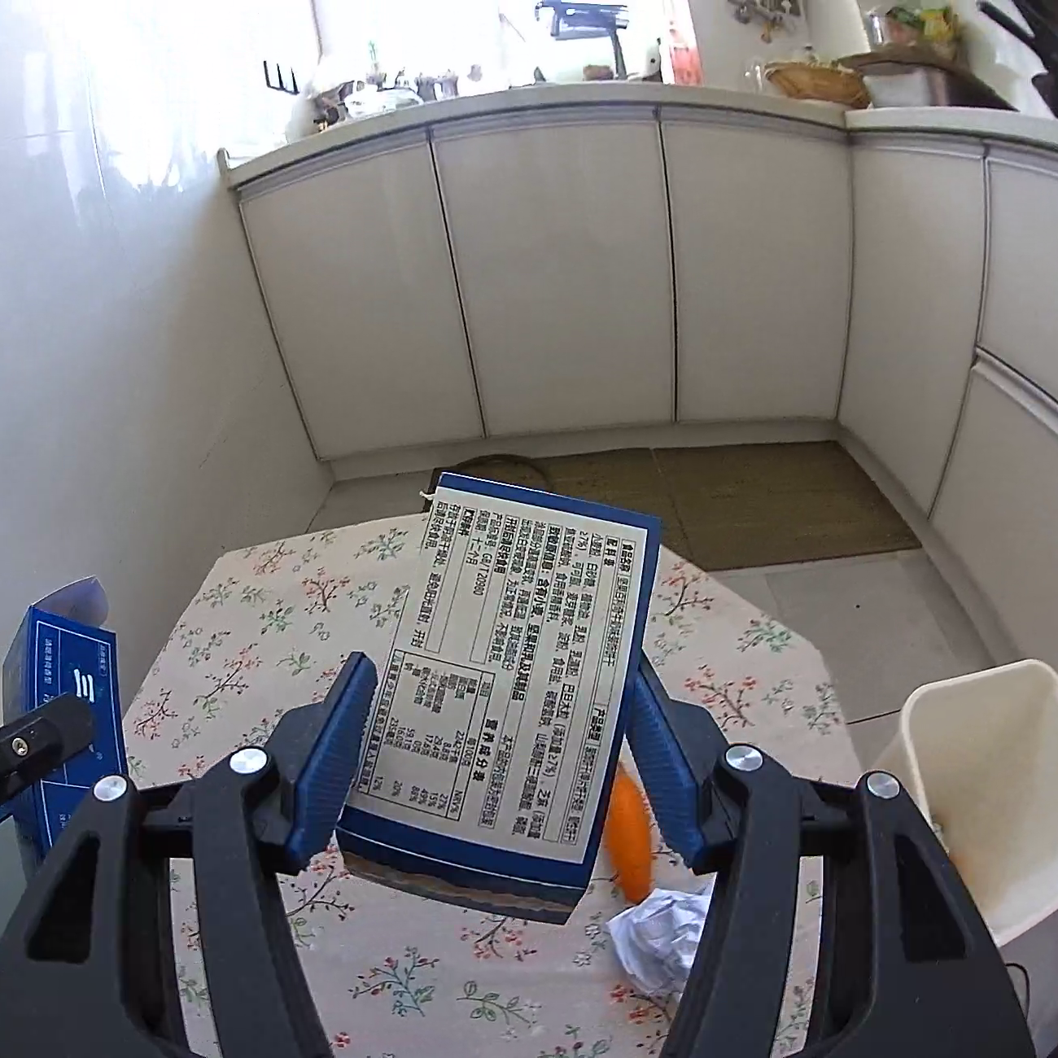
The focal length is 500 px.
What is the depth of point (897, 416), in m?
0.71
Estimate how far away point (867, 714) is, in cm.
51.5
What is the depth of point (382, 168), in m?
0.71
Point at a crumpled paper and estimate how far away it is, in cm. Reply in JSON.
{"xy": [657, 935], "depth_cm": 17.7}
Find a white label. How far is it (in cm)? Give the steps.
Pixel: (506, 675)
Opposite edges: (393, 646), (620, 699)
Size in the image = √((620 − 393)² + (699 − 646)²) = 233 px
Actual size ≈ 5.3 cm
Depth = focal length × actual size / size in the image = 500 × 5.3 / 233 = 11.4 cm
